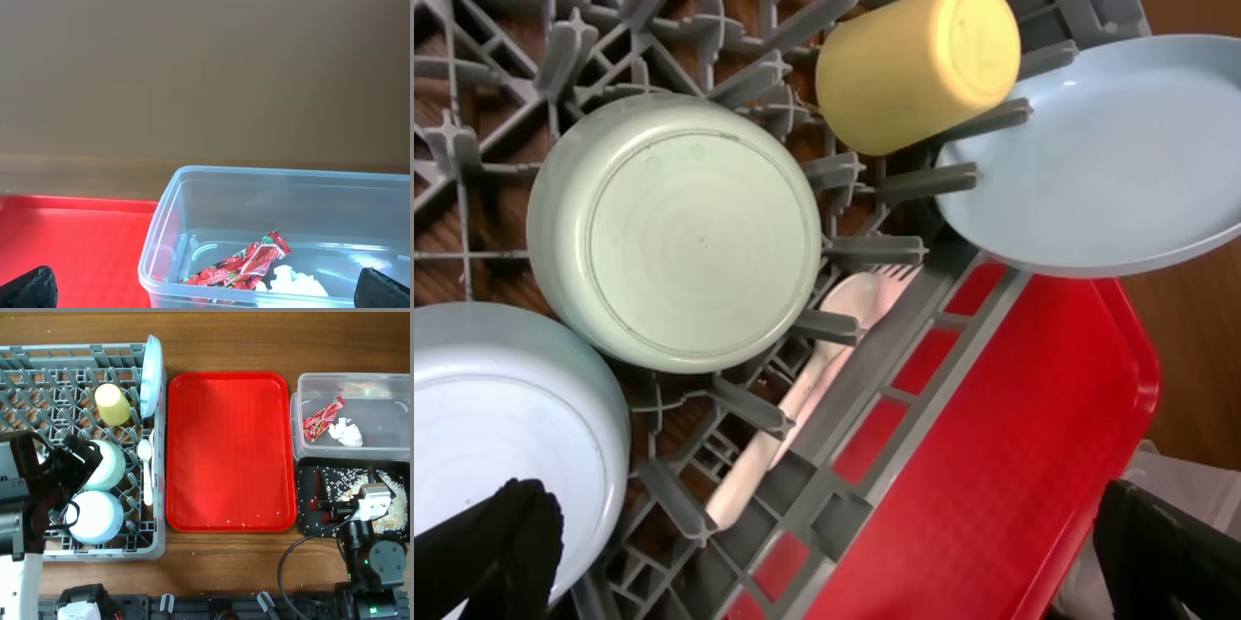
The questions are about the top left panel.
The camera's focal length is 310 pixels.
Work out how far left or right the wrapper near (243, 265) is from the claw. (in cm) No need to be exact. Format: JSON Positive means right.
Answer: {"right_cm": 4}
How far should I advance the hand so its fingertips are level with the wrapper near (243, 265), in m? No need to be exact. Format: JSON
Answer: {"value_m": 0.19}
